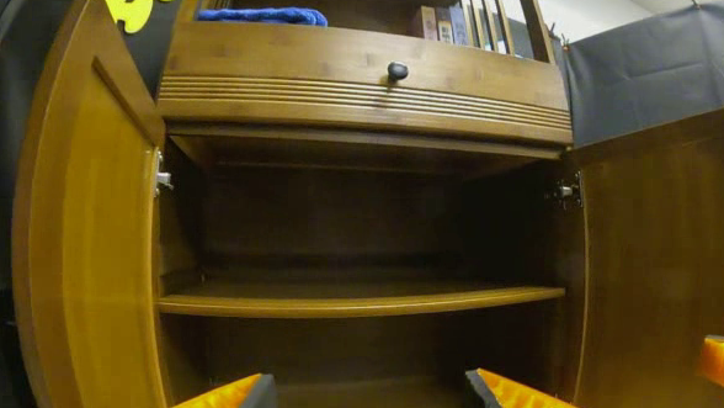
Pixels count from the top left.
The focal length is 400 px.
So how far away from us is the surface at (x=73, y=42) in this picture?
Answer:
14.4cm
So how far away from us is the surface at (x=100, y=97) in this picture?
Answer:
20.6cm
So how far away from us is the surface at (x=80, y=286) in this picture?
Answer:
18.8cm
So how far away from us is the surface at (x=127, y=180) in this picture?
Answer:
30.1cm
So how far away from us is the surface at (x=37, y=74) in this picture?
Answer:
67.4cm
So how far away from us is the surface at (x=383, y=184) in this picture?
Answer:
85.2cm
